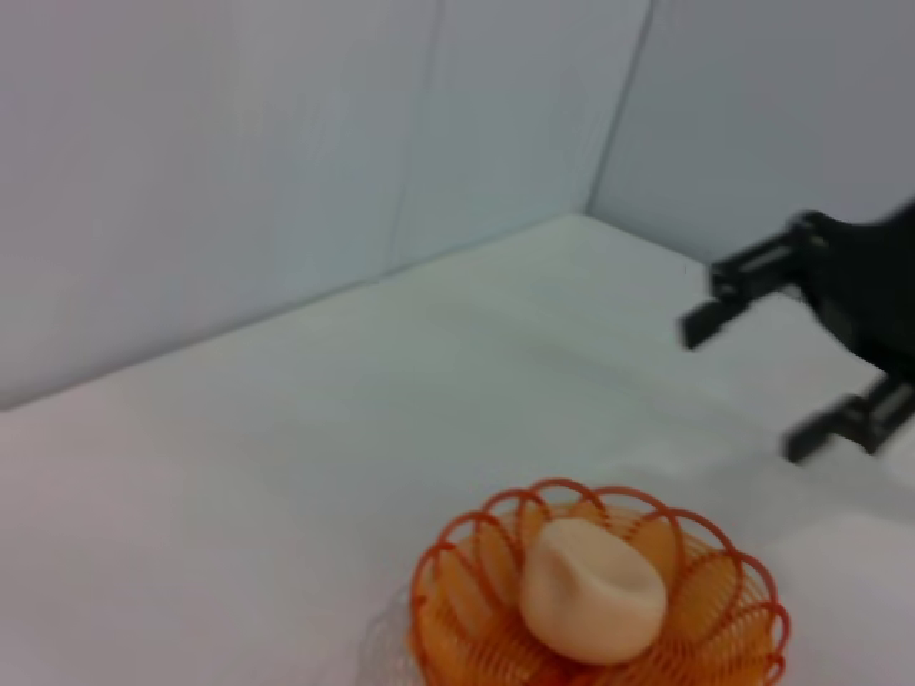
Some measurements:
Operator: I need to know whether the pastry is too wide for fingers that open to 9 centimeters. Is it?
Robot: no
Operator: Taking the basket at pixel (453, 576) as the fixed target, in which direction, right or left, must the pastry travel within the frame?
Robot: left
